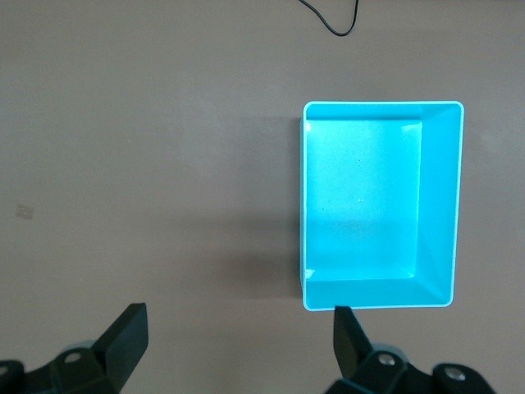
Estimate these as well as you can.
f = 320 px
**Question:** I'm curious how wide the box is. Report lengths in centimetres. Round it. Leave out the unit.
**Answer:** 25

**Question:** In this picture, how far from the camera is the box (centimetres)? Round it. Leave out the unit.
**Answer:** 52

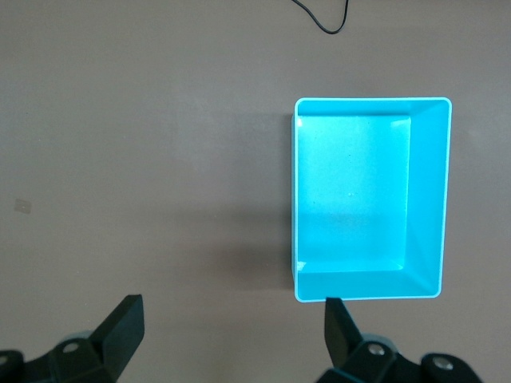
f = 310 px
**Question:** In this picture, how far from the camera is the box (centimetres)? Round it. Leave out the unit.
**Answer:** 52

